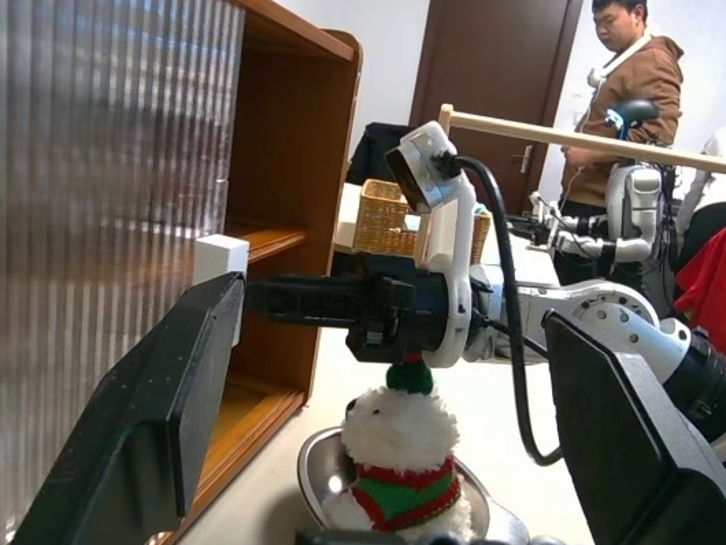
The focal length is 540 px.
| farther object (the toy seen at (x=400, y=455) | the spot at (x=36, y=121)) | The toy seen at (x=400, y=455). |
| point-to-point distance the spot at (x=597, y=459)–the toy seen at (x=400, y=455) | 25 cm. |
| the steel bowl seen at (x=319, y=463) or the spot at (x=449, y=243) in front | The spot at (x=449, y=243). |
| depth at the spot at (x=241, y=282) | 11 cm. |
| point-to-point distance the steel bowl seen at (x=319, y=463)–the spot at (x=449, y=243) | 19 cm. |
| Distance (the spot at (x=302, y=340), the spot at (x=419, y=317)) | 22 cm. |
